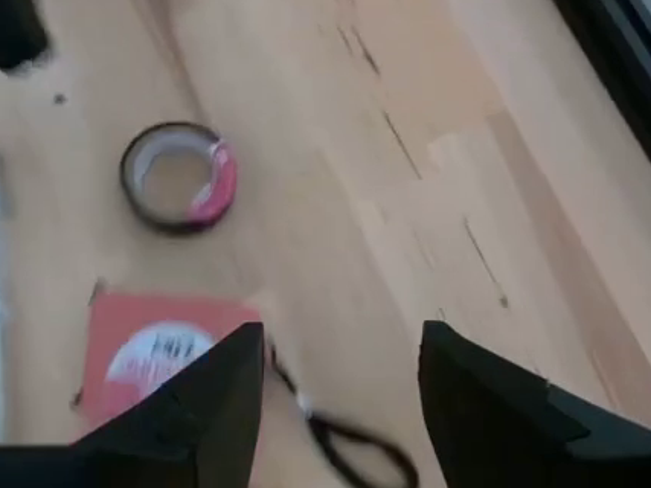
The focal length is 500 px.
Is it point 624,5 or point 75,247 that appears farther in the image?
point 624,5

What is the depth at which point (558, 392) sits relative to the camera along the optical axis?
0.244ft

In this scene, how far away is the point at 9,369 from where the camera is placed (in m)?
0.167

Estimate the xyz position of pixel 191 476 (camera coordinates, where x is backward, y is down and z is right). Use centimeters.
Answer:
(-5.4, 2.6, -1.5)

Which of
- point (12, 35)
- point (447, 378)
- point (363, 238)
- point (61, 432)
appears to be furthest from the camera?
point (363, 238)

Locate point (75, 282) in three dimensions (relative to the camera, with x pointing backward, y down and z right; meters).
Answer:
(-0.179, 0.015, -0.094)

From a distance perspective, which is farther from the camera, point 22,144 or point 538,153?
point 538,153

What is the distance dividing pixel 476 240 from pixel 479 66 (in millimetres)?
84

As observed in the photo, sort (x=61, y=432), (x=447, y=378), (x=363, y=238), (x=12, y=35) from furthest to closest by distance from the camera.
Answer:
(x=363, y=238) > (x=61, y=432) > (x=12, y=35) > (x=447, y=378)

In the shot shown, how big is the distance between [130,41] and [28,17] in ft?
0.328

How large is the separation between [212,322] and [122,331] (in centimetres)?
3.0

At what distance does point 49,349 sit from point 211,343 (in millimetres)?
63

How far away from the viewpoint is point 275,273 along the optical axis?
0.193 metres

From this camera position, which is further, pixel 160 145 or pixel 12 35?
pixel 160 145

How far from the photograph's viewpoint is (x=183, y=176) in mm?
195

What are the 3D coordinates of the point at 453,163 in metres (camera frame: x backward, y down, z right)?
(-0.219, -0.034, 0.055)

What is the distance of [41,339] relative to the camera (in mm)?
172

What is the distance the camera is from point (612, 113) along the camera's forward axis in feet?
0.788

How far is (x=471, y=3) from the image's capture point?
244 millimetres

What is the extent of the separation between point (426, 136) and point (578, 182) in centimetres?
7.1

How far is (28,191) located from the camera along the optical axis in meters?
0.185

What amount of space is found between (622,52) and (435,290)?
0.466ft

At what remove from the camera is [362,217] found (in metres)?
0.206
